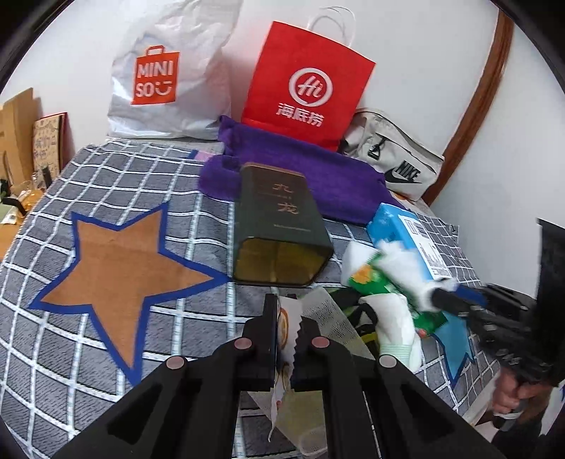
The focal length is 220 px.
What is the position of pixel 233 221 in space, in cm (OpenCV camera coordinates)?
(-5.4, -2.8, 25.2)

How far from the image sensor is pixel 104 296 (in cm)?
13.5

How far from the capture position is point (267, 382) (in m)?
0.060

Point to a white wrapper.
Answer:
[293, 311]

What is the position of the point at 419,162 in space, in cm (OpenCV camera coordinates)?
(38.6, -22.7, 47.1)

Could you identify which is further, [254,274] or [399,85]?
[399,85]

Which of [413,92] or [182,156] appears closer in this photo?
[182,156]

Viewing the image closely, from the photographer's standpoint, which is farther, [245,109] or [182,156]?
[245,109]

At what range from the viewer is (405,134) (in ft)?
1.403

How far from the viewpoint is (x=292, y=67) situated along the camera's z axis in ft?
1.011

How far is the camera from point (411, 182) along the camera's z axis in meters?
0.498

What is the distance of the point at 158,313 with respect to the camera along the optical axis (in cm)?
14.8

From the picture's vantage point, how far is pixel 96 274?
14.3 centimetres

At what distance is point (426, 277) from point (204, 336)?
0.238m

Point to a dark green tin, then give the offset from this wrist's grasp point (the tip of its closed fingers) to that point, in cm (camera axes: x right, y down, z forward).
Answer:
(279, 226), offset (0.1, -4.9, 4.0)

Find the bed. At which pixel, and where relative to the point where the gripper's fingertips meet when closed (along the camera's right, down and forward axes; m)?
(106, 177), offset (-0.241, -0.130, 0.091)

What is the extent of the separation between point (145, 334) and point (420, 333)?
26.1 cm

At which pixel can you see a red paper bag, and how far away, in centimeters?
(307,81), 33.0 centimeters

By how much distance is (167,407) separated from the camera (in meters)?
0.041

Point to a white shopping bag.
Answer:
[170,71]

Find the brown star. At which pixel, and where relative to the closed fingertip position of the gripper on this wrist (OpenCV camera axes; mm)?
(120, 268), offset (-143, -13, 27)

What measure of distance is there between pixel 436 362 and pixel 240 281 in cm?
26.7

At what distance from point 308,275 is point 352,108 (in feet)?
1.278
